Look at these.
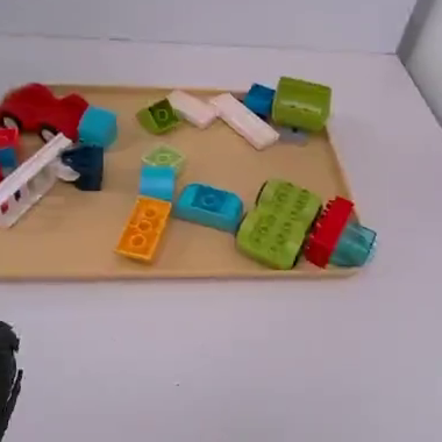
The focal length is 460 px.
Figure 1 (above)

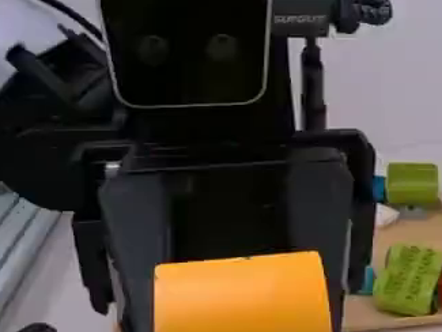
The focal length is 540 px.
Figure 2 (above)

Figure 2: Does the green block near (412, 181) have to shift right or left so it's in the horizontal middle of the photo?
left
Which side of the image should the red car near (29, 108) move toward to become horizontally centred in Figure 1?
right
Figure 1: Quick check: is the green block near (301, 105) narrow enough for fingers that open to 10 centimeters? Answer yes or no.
Yes.
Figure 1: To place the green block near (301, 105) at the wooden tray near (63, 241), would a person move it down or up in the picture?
down
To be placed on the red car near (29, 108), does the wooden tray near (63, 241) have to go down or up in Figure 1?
up
